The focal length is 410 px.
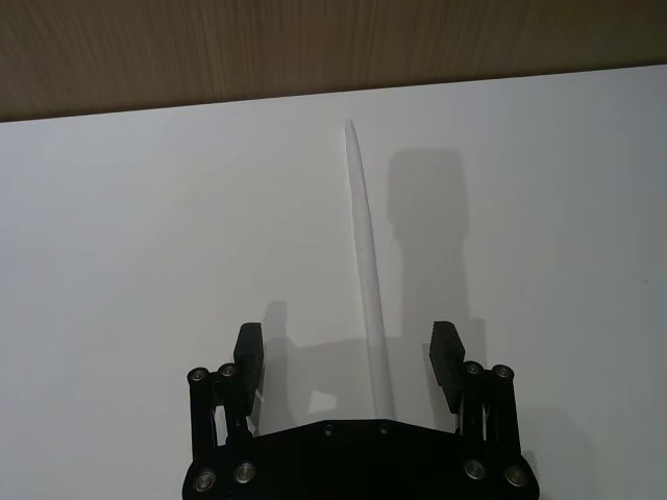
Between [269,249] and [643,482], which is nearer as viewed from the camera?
[643,482]

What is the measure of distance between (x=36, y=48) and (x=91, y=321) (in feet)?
0.620

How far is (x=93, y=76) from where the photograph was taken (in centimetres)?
27.9

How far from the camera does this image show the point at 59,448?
0.521 feet

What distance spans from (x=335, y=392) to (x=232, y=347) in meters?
0.051

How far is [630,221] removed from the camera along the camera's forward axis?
26.0cm

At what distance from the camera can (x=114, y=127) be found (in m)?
0.285

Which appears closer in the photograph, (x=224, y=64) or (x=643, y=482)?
(x=643, y=482)

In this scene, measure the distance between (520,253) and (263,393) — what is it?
162mm

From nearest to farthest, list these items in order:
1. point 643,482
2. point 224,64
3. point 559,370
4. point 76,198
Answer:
1. point 643,482
2. point 559,370
3. point 76,198
4. point 224,64

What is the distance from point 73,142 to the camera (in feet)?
0.896

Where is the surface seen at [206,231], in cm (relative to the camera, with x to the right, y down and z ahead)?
(-7.1, -1.2, 23.2)

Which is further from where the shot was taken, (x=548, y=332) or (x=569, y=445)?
(x=548, y=332)

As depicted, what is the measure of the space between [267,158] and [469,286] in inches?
6.05

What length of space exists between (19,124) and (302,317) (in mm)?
247

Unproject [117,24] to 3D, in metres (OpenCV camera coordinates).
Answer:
(-0.138, -0.146, 0.260)

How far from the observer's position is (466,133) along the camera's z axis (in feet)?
1.021

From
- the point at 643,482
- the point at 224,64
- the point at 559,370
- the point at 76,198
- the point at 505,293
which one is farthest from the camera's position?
the point at 224,64

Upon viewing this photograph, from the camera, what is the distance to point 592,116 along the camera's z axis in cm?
34.2

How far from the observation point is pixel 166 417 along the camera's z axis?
168 millimetres

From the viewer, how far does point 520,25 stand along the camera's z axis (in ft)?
1.122

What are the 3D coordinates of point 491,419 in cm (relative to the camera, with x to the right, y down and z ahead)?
(5.3, 5.5, 13.5)

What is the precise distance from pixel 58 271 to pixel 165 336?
72 millimetres
